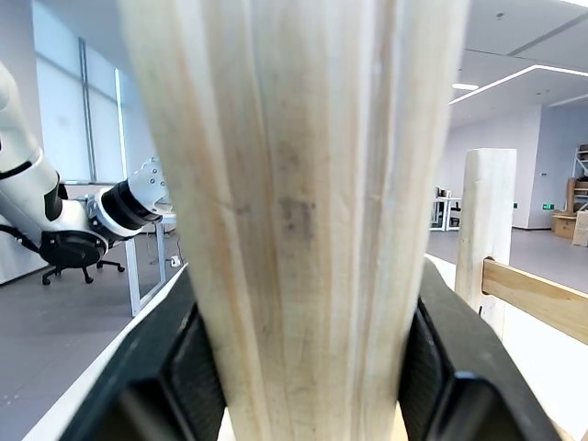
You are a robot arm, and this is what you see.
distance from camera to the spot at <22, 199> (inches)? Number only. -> 11.0
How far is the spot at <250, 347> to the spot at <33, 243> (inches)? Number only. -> 15.2
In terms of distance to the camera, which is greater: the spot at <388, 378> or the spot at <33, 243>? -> spot at <33, 243>
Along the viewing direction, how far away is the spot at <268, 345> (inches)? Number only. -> 2.4
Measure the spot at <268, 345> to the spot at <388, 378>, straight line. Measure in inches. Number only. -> 1.1
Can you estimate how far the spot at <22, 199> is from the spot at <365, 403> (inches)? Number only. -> 14.7
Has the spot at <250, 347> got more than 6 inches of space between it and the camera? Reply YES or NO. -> NO
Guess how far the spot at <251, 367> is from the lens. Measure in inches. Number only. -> 2.5
